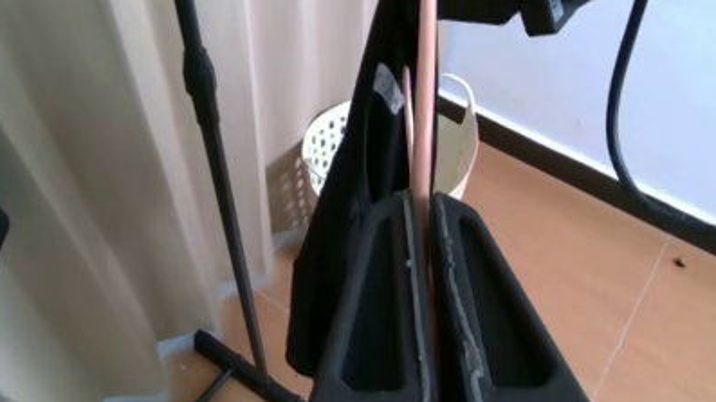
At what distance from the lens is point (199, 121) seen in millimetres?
705

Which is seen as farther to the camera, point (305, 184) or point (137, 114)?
point (305, 184)

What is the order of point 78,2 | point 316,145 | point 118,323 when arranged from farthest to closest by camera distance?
point 316,145, point 118,323, point 78,2

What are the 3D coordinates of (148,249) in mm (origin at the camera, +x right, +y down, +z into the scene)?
(-385, 92, 1090)

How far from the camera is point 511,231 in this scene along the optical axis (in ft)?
5.401

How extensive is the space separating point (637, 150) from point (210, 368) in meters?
1.237

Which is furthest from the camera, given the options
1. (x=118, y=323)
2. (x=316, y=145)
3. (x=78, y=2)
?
(x=316, y=145)

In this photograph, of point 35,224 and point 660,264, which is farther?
point 660,264

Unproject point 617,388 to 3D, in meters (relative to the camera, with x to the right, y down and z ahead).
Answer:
(0.607, 0.438, 1.316)

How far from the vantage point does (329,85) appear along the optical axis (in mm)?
1345

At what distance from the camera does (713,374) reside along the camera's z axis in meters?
1.344

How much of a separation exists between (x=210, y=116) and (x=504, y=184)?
123.9cm

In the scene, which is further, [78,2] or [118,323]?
[118,323]

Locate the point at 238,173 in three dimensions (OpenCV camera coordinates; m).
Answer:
(-0.241, -0.053, 1.207)

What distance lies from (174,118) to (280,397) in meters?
0.639

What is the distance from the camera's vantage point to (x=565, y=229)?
65.16 inches

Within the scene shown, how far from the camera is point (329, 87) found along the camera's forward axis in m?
1.350

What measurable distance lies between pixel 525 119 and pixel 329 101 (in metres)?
0.672

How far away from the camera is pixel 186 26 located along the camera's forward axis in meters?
0.616

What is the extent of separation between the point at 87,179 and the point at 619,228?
1.392 meters

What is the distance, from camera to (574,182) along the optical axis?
1745 millimetres

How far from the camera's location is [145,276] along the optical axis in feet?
3.736
